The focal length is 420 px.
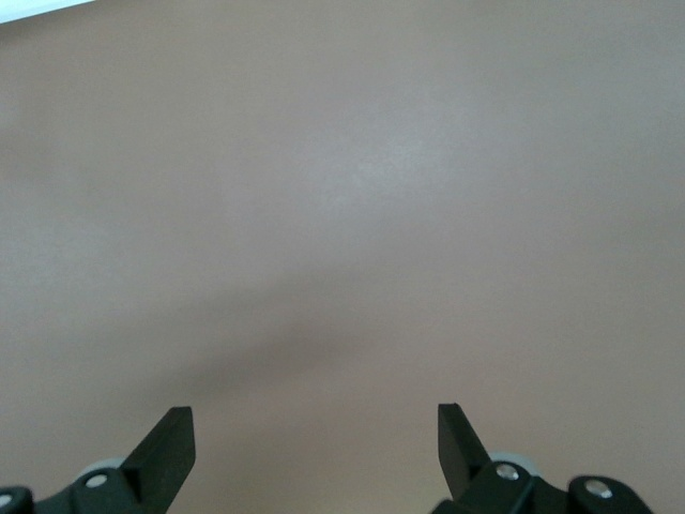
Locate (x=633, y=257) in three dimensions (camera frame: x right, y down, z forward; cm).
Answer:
(45.6, -0.2, 64.9)

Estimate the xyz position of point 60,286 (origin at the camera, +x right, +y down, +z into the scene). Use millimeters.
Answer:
(-433, 42, 624)

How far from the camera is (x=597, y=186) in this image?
633 mm

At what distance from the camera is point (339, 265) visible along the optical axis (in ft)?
2.091

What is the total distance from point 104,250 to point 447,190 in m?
0.527

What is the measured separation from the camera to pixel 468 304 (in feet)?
2.137

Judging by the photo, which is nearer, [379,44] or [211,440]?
[379,44]

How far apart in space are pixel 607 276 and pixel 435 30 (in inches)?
18.25

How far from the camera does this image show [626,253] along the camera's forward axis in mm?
648

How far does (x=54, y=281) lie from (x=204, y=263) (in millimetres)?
230

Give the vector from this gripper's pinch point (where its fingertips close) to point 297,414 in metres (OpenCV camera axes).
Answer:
(-0.066, 0.190, 0.498)

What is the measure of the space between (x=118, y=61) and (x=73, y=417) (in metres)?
0.546

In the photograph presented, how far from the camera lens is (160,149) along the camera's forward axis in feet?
1.993

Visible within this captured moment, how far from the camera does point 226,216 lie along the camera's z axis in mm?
622

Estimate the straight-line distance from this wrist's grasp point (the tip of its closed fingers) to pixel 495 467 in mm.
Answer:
77

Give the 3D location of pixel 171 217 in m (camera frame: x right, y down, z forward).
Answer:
(-0.260, -0.061, 0.620)

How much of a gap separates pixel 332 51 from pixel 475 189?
0.293m

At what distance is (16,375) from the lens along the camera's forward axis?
635mm

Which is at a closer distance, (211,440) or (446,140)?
(446,140)

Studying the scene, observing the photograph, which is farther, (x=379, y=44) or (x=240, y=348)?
(x=240, y=348)

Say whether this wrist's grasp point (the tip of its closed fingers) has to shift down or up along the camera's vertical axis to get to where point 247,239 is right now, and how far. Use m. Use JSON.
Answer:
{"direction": "up", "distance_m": 0.089}

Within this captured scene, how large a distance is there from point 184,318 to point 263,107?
341mm

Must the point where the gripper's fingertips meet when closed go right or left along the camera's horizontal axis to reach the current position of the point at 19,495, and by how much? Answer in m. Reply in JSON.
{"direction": "left", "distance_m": 0.070}

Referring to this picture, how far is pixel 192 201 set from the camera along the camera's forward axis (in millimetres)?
618

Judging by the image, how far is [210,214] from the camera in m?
0.621
